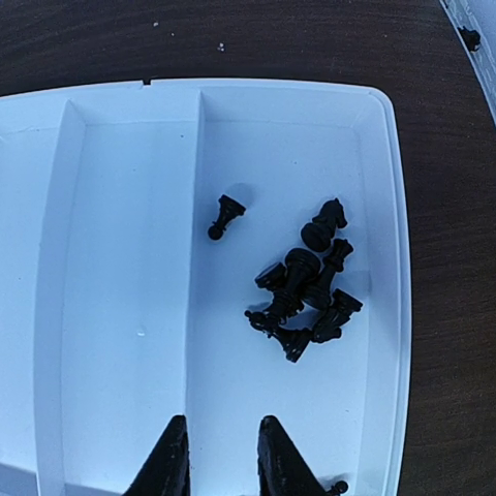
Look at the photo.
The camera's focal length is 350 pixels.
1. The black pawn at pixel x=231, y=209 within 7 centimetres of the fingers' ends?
no
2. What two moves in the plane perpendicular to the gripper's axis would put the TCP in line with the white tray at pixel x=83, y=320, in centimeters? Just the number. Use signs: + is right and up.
(-8, -3)
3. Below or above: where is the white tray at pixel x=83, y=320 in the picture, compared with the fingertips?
above
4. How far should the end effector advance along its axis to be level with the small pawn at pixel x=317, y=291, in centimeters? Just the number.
9
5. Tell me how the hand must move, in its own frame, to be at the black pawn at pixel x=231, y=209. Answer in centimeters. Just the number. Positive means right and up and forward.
(1, 3, 12)
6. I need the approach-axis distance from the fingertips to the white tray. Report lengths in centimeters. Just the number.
9
